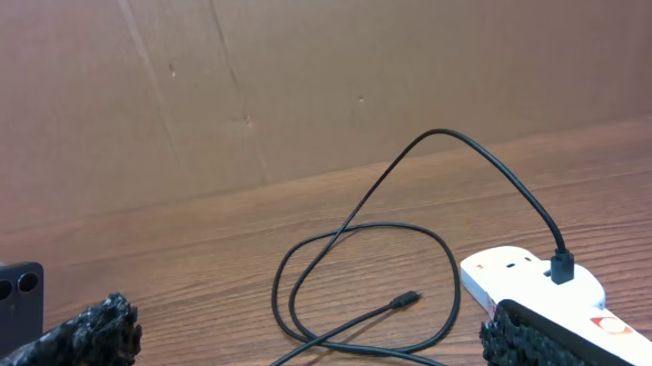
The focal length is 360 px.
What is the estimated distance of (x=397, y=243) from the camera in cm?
42.1

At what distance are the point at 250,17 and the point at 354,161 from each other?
11.19 inches

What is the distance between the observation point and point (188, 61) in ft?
1.894

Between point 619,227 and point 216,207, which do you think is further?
point 216,207

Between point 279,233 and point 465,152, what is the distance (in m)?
0.327

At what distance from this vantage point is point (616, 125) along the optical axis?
0.563 m

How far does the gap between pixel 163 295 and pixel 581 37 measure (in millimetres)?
679

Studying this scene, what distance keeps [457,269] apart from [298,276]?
16.9 cm

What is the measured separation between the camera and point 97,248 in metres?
0.578

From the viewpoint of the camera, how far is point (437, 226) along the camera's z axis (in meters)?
0.432

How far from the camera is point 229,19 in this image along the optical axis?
54.9cm

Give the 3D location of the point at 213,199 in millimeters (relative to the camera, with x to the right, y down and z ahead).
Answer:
(-204, 30, 647)

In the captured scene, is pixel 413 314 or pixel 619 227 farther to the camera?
pixel 619 227

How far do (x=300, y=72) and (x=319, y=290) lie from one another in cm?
35.2

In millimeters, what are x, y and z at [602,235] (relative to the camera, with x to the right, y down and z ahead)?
(273, 52, 358)

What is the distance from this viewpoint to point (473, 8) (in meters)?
0.525

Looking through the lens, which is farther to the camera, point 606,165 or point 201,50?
point 201,50

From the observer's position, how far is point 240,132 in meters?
0.622

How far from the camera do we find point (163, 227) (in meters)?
0.595

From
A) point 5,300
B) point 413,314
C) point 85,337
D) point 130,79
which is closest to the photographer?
point 85,337

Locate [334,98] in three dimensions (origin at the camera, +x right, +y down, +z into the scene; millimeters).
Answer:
(13, -138, 589)

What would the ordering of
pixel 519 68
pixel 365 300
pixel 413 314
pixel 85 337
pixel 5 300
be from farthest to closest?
pixel 519 68, pixel 365 300, pixel 413 314, pixel 5 300, pixel 85 337

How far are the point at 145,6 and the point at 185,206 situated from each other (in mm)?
332
